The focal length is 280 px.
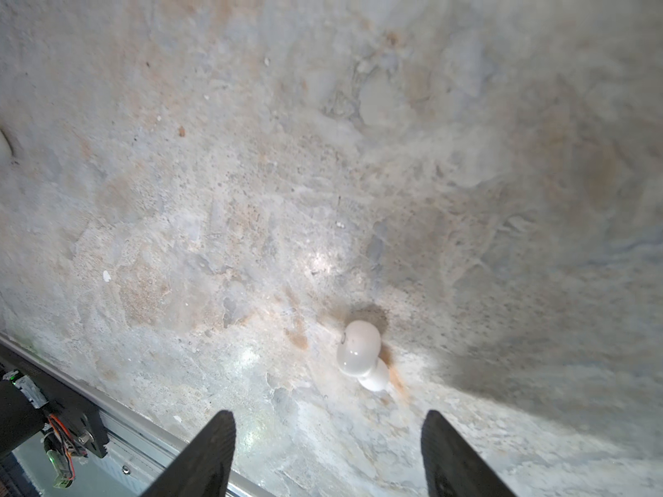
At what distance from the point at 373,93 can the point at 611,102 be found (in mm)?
55

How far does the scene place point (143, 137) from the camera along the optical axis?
0.124 m

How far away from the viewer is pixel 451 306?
9.5 centimetres

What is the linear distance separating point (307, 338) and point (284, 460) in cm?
9.5

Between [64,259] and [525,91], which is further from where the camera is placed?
[64,259]

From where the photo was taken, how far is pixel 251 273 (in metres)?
0.125

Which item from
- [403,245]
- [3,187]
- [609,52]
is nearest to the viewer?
[609,52]

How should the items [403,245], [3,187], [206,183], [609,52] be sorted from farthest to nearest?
[3,187] → [206,183] → [403,245] → [609,52]

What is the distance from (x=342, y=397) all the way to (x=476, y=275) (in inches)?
3.18

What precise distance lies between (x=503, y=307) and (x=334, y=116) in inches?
3.07

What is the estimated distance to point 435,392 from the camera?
4.24 inches

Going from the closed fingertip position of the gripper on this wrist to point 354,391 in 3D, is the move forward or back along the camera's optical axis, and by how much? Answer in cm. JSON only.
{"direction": "forward", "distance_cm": 3.3}

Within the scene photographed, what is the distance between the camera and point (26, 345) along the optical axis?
10.88 inches

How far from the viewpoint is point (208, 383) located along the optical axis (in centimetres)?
16.8

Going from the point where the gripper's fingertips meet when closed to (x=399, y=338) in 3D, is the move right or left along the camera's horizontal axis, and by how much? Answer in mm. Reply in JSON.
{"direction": "right", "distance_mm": 30}

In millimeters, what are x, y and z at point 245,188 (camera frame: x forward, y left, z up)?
(112, 35, 22)

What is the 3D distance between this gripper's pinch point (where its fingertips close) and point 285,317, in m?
0.048

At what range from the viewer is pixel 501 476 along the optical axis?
0.108 m

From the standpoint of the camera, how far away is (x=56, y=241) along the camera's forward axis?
18.2cm

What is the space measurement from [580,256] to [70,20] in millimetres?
201

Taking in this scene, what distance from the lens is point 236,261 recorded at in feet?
0.414

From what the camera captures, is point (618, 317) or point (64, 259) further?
point (64, 259)

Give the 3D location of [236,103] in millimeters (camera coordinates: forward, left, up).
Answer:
(102, 34, 48)

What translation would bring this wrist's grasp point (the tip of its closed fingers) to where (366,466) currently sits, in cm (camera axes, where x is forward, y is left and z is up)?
(4.6, -2.2, -4.8)

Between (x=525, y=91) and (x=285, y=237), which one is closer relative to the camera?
(x=525, y=91)

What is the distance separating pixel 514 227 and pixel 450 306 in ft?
0.099

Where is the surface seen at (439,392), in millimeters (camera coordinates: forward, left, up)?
(107, -42, -53)
